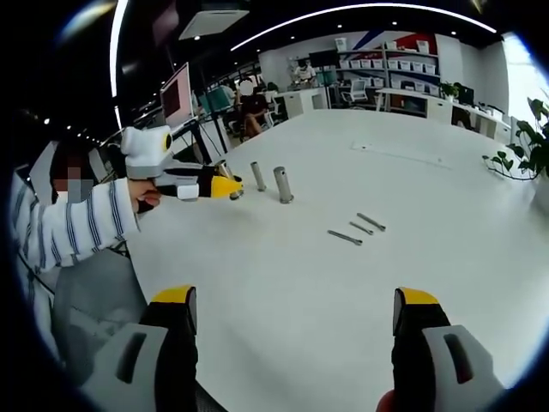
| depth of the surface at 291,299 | 189 mm |
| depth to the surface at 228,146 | 2055 mm |
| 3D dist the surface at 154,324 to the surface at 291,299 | 156 mm |
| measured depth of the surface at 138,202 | 214 mm |
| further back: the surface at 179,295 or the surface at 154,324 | The surface at 179,295 |
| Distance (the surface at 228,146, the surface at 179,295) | 2234 mm |
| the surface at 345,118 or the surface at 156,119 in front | The surface at 345,118 |
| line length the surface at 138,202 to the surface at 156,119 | 5504 mm |
